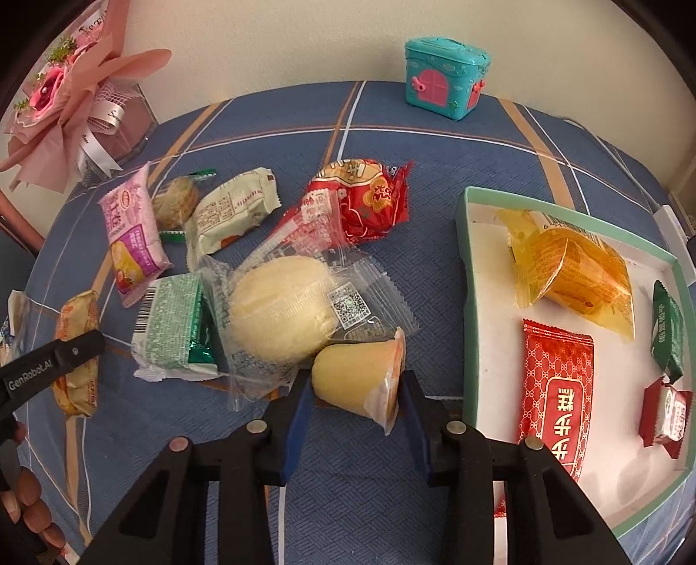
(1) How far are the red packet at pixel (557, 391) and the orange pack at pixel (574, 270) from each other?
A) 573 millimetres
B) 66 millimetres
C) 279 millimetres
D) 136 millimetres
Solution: B
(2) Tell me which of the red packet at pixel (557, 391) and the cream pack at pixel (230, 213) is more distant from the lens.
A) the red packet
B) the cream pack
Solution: B
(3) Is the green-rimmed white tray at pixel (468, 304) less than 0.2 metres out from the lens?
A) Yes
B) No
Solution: A
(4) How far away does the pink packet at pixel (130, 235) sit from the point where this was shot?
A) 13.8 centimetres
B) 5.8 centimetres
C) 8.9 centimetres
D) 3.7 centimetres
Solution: A
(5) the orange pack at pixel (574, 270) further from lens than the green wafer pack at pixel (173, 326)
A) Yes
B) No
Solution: B
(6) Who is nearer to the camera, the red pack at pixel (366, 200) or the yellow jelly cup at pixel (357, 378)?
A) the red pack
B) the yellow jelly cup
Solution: B
